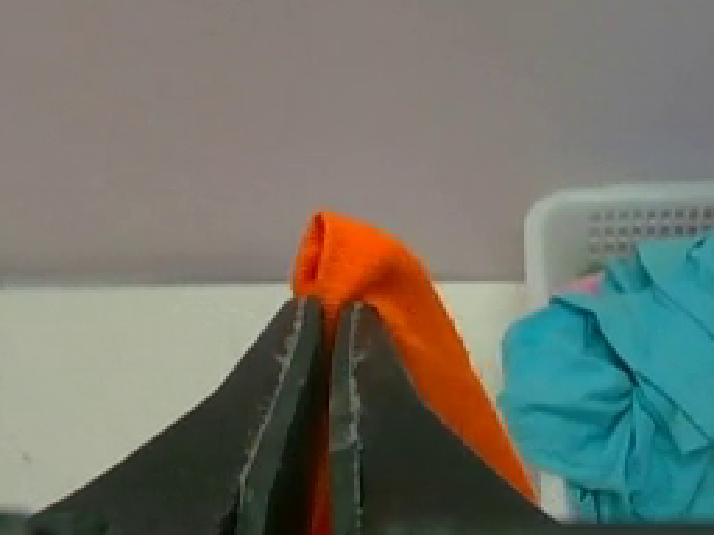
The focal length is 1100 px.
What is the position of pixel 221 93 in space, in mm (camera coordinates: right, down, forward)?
(-96, -125, 776)

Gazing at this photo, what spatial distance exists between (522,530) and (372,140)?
2.532 ft

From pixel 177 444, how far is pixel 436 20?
0.652 metres

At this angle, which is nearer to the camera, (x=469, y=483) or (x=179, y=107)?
(x=469, y=483)

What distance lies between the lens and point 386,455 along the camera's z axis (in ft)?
0.304

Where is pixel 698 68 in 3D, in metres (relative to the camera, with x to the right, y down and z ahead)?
(0.234, -0.137, 0.736)

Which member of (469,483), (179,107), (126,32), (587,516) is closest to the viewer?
(469,483)

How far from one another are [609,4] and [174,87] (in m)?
0.307

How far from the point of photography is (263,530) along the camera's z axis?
0.078 m

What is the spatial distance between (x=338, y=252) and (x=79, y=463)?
711 mm

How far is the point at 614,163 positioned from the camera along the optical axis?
2.636 ft

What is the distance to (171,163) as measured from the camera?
0.828 m

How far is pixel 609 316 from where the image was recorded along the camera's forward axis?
27.68 inches

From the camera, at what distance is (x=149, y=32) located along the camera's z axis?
2.427 ft

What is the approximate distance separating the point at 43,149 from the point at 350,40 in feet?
0.846

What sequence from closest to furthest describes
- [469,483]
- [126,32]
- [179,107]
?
[469,483]
[126,32]
[179,107]

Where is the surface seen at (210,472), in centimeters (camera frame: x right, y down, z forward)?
(-1.2, 1.6, 8.9)

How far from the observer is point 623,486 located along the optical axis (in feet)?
2.152

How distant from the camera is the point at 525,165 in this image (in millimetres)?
811

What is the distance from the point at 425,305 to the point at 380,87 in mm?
619

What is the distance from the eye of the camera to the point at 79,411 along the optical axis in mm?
848

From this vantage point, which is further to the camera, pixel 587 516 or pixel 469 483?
pixel 587 516

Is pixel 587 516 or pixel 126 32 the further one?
pixel 126 32
